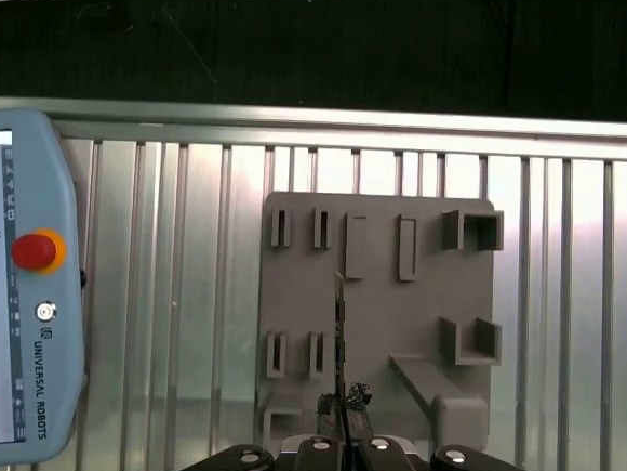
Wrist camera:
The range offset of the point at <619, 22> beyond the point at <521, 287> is 81.9 centimeters.
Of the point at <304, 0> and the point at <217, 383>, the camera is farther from the point at <304, 0>.
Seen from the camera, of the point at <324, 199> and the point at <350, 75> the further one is the point at <350, 75>.
